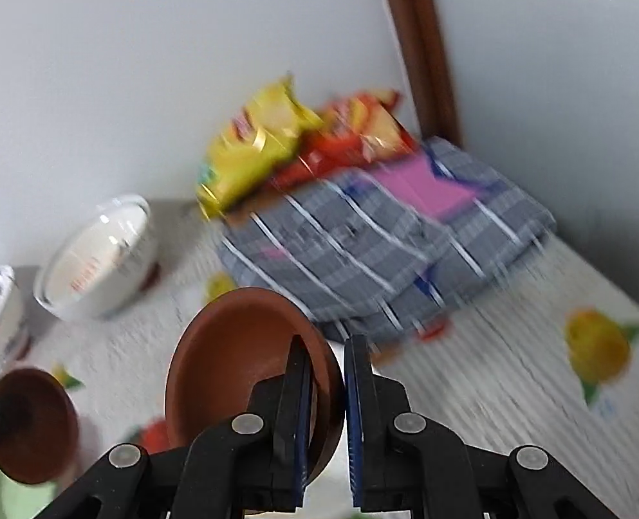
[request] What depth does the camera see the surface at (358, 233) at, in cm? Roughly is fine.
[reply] 36
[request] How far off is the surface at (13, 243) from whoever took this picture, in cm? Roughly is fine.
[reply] 49
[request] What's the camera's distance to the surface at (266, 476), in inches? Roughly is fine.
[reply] 3
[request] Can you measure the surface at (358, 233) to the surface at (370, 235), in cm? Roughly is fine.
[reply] 1
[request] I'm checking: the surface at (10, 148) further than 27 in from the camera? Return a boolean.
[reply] False
